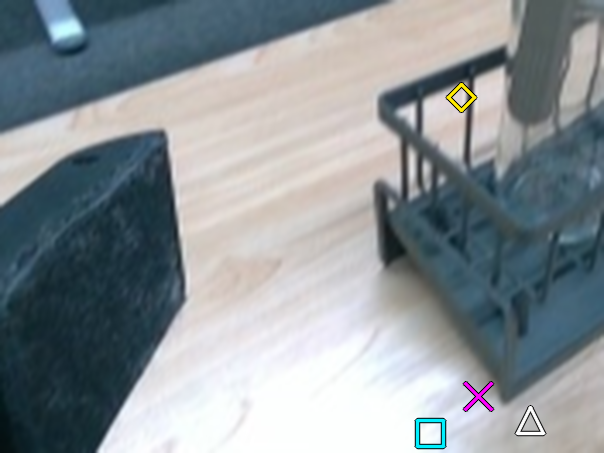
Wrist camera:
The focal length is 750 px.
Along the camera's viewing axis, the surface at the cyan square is 0.302 meters out.
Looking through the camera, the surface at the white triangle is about 0.300 meters away.
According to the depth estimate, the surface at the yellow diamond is 0.453 meters from the camera.
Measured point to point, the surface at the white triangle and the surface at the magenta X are 0.023 meters apart.
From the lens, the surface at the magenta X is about 0.310 meters away.
